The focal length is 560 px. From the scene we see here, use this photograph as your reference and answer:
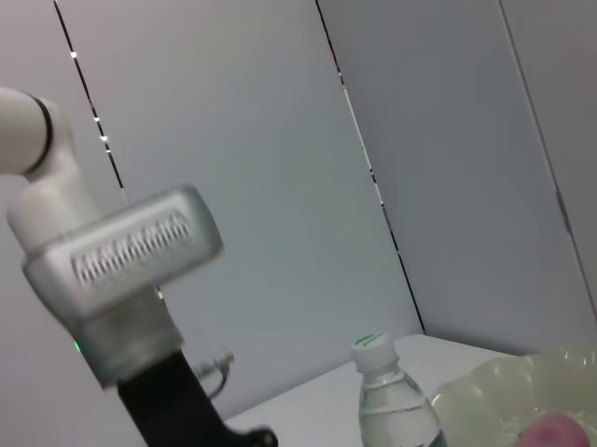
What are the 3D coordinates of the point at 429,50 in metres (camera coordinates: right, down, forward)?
(0.161, -0.226, 0.736)

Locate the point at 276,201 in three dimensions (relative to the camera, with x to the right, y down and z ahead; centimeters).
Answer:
(-4.7, -3.9, 93.7)

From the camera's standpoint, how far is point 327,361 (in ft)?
3.14

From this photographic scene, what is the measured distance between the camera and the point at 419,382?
781mm

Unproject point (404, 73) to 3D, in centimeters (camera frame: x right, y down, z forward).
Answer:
(14.1, -21.6, 80.3)

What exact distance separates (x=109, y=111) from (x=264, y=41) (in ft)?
0.91

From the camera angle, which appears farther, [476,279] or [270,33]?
[270,33]

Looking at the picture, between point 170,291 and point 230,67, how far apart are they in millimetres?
374

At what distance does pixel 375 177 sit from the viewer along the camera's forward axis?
98.6 centimetres

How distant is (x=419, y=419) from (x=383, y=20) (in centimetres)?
59.2

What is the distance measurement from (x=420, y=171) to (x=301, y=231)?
224 millimetres

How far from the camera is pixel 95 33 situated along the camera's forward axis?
86.4cm

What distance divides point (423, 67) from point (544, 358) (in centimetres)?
39.6

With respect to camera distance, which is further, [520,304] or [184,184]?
[184,184]

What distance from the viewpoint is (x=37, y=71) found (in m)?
0.84

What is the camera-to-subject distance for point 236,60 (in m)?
0.93

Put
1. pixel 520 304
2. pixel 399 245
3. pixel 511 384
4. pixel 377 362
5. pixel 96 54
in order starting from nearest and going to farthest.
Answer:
1. pixel 377 362
2. pixel 511 384
3. pixel 520 304
4. pixel 96 54
5. pixel 399 245

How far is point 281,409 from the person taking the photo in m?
0.85

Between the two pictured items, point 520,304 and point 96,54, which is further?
point 96,54

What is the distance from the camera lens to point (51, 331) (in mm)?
821

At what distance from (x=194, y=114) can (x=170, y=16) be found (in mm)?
158

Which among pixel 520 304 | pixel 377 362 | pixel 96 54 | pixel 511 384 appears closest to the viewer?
pixel 377 362

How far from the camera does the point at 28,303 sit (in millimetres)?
812
